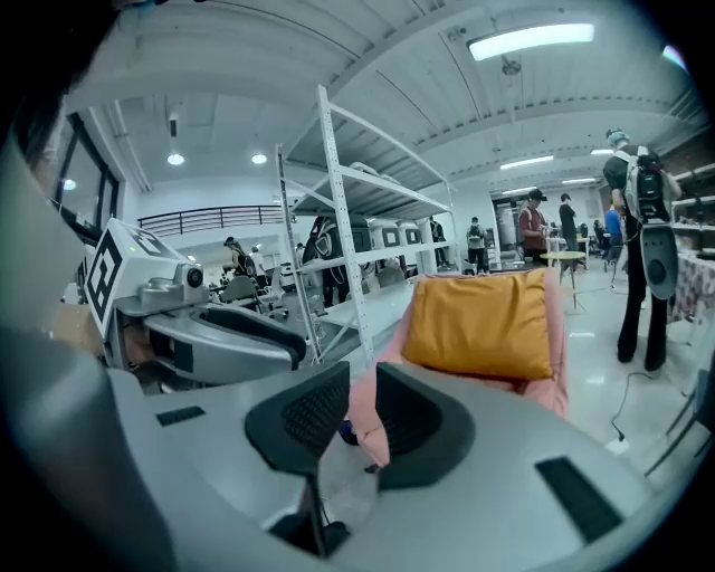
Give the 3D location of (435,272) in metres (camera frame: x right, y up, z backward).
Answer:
(1.119, 0.170, -2.513)

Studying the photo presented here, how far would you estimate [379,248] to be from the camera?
46.68 inches

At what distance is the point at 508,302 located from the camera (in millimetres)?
427

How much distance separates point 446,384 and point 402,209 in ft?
5.922

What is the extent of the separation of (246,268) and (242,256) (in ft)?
0.902

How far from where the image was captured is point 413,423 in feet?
0.229

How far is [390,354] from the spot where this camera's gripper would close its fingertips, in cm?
58.7

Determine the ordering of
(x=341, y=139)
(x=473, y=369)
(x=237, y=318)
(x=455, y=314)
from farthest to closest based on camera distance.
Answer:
(x=341, y=139), (x=455, y=314), (x=473, y=369), (x=237, y=318)

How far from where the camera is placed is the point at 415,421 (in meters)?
0.070

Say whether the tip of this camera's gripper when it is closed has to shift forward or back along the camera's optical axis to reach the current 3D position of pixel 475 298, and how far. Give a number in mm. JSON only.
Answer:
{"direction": "forward", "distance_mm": 411}

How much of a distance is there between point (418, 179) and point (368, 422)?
7.493 ft

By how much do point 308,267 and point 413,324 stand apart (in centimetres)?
70.1

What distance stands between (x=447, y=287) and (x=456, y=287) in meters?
0.036

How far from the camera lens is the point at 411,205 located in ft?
4.960

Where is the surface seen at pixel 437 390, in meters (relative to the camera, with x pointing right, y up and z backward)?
(0.035, -0.051, -0.068)

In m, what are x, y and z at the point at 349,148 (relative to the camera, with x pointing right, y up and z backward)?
(-0.107, 1.012, -1.066)

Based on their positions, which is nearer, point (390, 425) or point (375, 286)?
point (390, 425)

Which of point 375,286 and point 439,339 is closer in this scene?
point 439,339

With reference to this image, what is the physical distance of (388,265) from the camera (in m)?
1.974

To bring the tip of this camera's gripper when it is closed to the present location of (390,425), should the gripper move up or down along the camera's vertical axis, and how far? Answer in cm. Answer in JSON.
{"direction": "down", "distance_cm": 3.8}

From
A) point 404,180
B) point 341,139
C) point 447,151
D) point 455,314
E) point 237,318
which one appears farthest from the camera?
point 447,151

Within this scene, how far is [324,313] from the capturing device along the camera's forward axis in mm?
1165

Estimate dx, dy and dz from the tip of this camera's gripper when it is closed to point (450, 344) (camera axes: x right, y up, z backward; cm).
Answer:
(29.2, -14.9, -39.2)

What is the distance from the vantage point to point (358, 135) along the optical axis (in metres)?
0.934

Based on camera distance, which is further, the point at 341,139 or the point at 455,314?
the point at 341,139

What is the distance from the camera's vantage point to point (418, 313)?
2.132 feet

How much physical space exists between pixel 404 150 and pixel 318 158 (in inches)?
27.78
